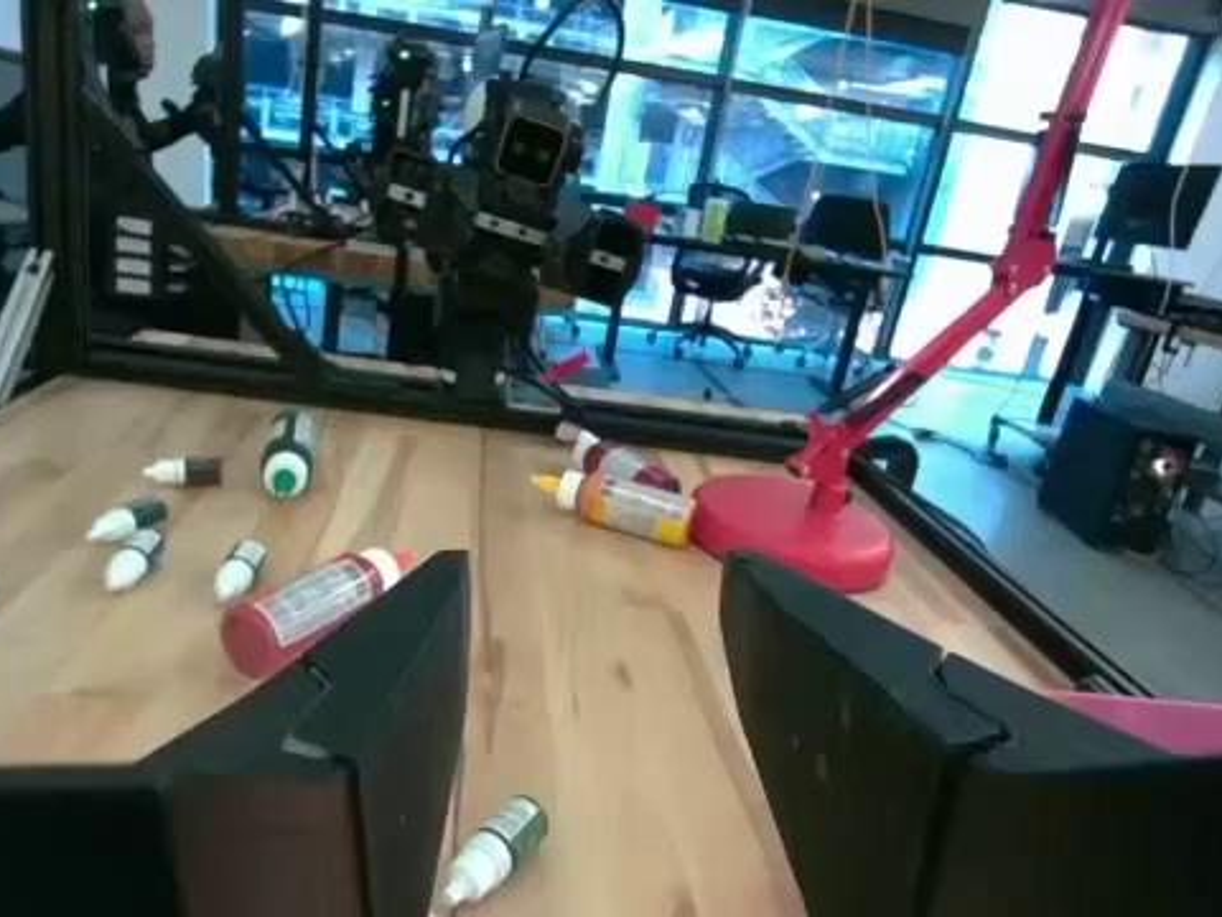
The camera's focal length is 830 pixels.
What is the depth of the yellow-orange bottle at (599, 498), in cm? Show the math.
True size ≈ 12.3 cm
Endpoints: (532, 479), (689, 524)
Apparent size = √((689 - 532)² + (524 - 479)²) = 163 px
Distance = focal length · true size / apparent size = 830 · 12.3 / 163 = 62.6 cm
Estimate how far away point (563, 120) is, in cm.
56.1
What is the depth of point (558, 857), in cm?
30.3
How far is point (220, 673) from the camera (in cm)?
37.3
